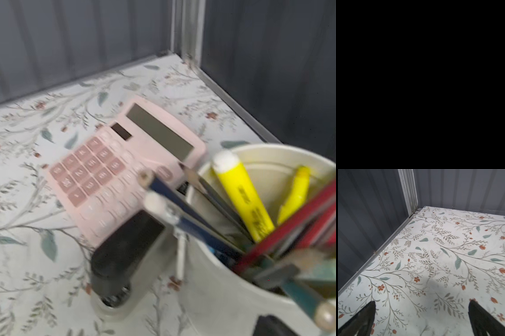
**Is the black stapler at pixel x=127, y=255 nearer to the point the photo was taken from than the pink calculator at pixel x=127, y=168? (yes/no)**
yes

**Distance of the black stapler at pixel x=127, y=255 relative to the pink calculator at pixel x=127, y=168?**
11.5 centimetres

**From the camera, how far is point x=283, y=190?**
22.2 centimetres

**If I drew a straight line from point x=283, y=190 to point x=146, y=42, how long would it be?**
37.9 centimetres

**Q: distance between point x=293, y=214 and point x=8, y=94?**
44.9 centimetres

